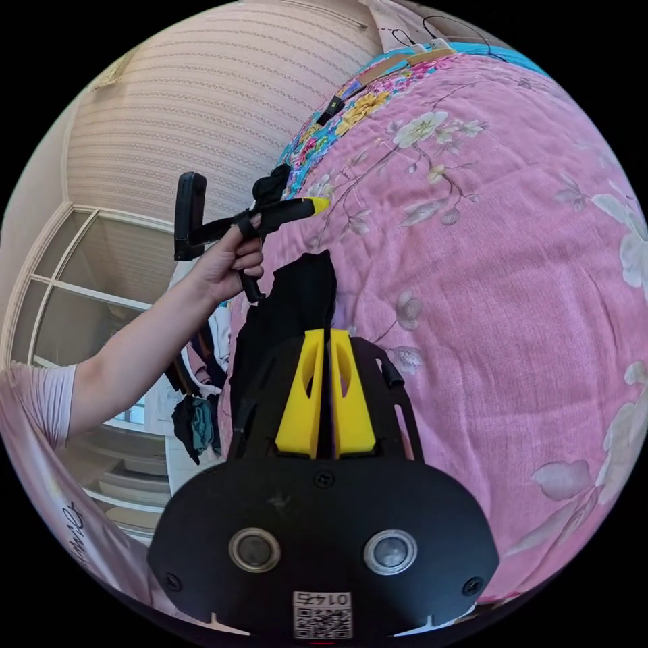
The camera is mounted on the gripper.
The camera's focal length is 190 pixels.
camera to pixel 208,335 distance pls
about 771 mm
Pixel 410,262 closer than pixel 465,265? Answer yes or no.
no
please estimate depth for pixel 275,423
about 64 mm
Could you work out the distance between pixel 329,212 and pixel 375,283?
about 190 mm
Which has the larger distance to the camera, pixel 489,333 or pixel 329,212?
pixel 329,212
